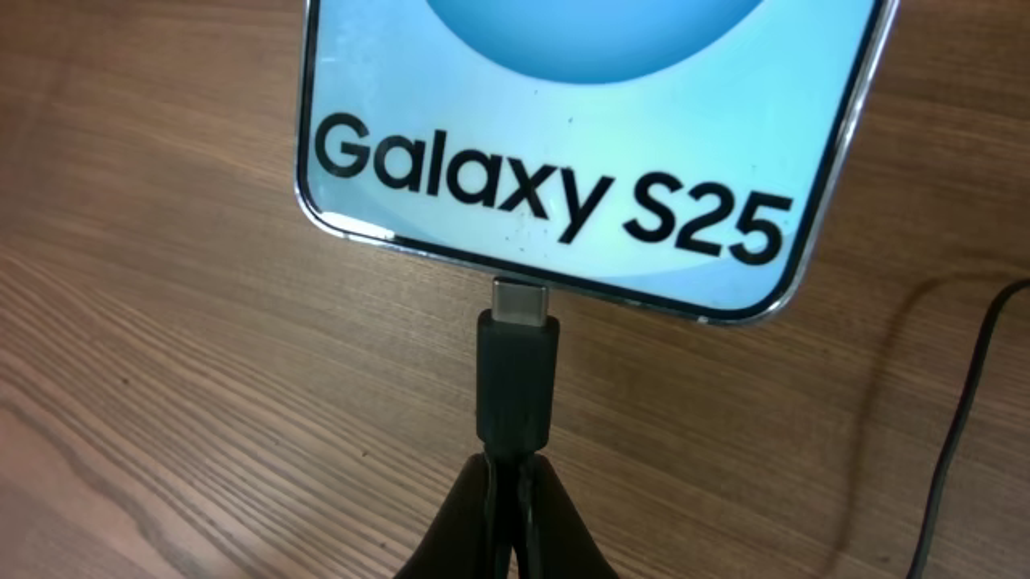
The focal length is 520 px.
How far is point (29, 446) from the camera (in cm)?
38.2
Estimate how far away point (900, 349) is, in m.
0.26
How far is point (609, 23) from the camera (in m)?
0.07
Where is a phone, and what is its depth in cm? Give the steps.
Location: (588, 145)
Opposite edges: (296, 161), (842, 161)
Apparent span = 842 - 296 = 546 px
Physical span ~ 7.3 cm
Distance from the camera = focal length * physical span / apparent span = 520 * 7.3 / 546 = 7.0 cm
